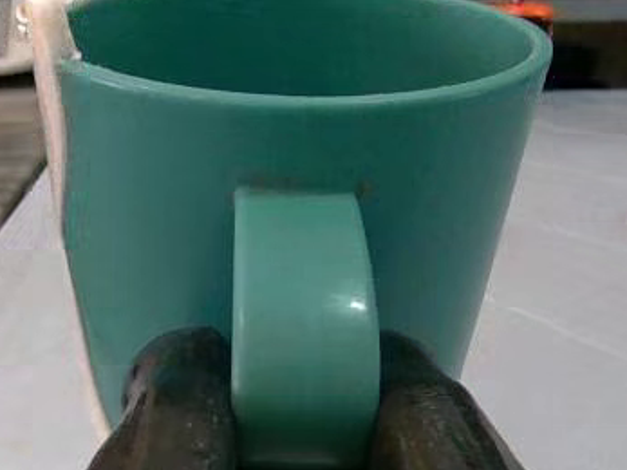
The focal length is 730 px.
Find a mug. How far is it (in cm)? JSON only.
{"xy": [284, 156], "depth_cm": 8.6}
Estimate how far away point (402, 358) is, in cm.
8.0
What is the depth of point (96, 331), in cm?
12.4
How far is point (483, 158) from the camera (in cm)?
9.8
